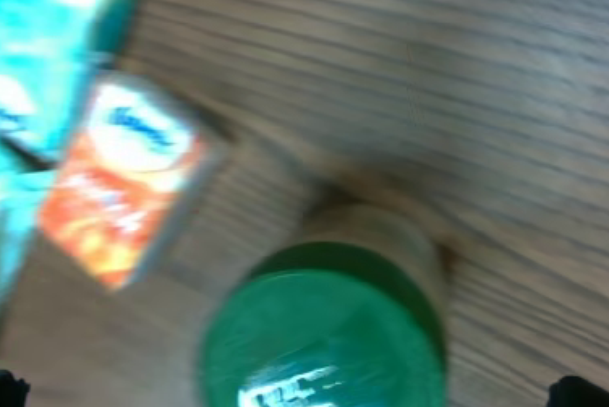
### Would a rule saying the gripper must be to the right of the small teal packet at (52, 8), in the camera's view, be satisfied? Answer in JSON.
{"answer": "yes"}

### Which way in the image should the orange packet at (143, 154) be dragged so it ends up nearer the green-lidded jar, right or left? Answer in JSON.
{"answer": "right"}

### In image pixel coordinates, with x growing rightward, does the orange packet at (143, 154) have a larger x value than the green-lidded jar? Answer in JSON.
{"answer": "no"}

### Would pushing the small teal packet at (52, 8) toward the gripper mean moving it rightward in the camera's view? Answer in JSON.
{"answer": "yes"}

